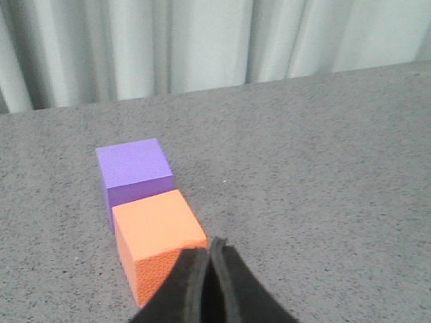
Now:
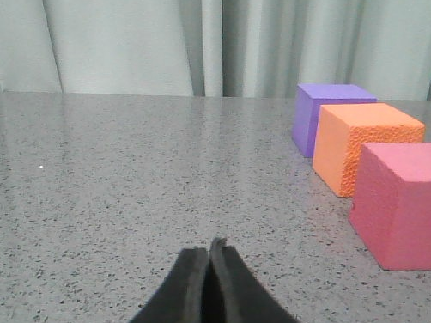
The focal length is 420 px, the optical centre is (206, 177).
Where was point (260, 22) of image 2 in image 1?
[54, 25]
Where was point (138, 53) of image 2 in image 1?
out of view
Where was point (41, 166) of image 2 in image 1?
out of view
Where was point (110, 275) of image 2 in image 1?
out of view
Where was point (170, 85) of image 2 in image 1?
out of view
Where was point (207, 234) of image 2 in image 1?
out of view
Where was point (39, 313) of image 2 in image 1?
out of view
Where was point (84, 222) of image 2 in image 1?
out of view
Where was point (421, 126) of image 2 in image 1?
[203, 239]
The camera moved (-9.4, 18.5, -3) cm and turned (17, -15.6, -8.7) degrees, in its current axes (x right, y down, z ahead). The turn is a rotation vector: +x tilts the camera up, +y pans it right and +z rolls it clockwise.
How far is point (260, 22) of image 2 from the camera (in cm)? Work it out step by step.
Match in image 1: (54, 25)
Lens distortion: small
Without the rotation = (54, 25) rotated by (-17, 15.6, 8.7) degrees = (193, 150)
Shift in y = 150 - 22 = 128 px
Pixels from centre = 150 - 177 = -27 px
Depth = (focal length * move down - pixels from centre * move ahead) / shift = (420 * 18.5 - (-27) * (-3)) / 128 = (7770 - 81) / 128 = 7689 / 128 = 60.1 cm
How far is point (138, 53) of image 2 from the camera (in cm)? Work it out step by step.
Match in image 1: out of view, so can't triangulate
Depth by eye ~ 61.2 cm
